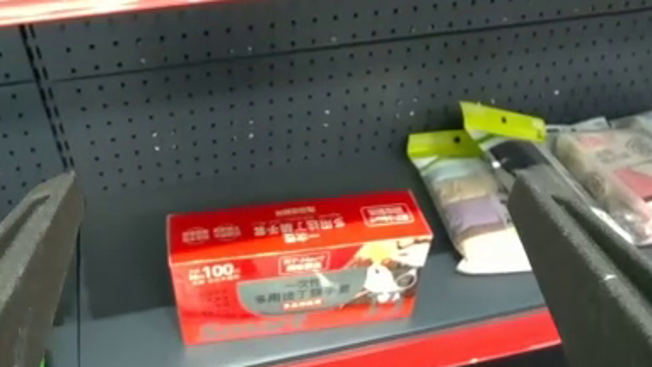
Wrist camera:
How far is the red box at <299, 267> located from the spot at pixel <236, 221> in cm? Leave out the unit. 7.3
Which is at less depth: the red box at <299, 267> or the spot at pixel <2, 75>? red box at <299, 267>
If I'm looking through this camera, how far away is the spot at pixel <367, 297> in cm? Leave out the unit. 55.7
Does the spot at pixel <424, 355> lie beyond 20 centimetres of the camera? Yes
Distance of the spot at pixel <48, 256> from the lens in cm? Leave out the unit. 10.7
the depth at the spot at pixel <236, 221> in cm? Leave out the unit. 52.0
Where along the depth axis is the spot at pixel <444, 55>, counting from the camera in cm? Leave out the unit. 74.1
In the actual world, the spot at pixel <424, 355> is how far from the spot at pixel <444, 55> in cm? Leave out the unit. 37.4
